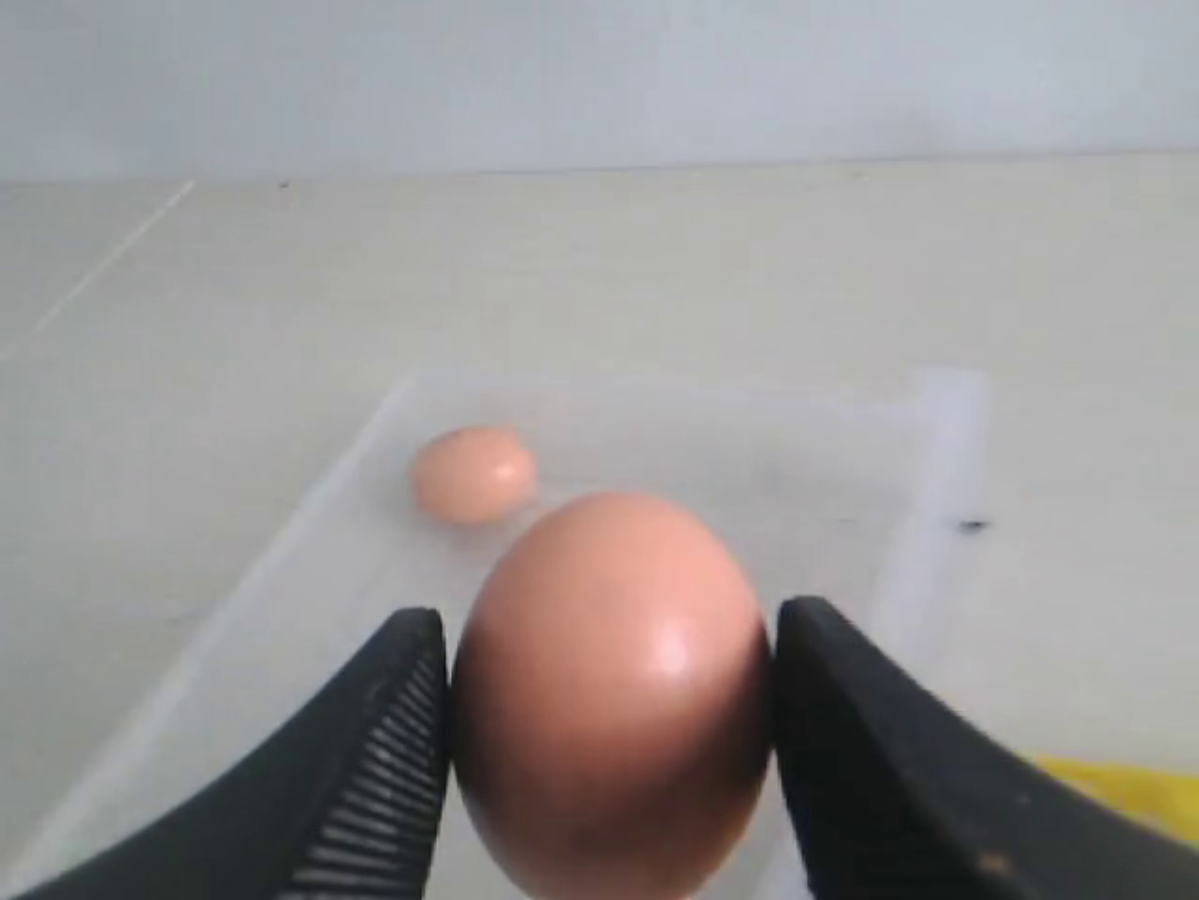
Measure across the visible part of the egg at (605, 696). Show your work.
True span ≈ 3.9 cm
Edge pixels: (452, 696), (767, 696)
Span in pixels = 767 − 452 = 315 px
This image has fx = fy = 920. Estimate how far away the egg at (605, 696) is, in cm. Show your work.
Depth = focal length × true span ÷ span in pixels = 920 × 3.9 ÷ 315 = 11.4 cm
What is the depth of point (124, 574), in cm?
47.6
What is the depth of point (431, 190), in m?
0.64
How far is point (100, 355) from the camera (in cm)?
64.1
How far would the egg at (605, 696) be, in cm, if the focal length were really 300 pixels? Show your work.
Depth = focal length × true span ÷ span in pixels = 300 × 3.9 ÷ 315 = 3.7 cm
